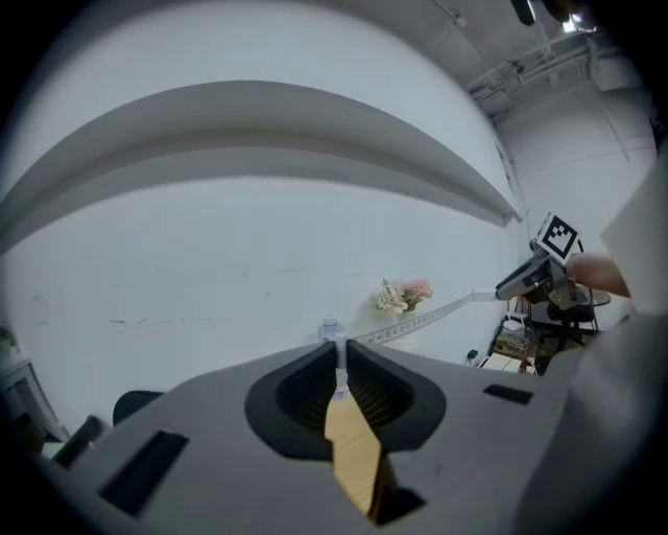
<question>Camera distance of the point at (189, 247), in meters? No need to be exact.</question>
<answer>0.29 meters</answer>
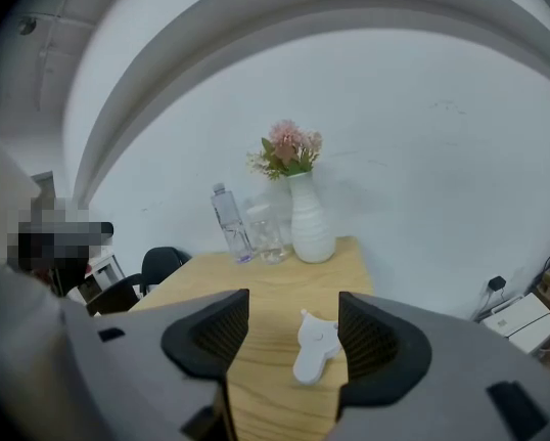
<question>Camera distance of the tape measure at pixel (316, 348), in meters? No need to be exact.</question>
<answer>0.14 meters</answer>
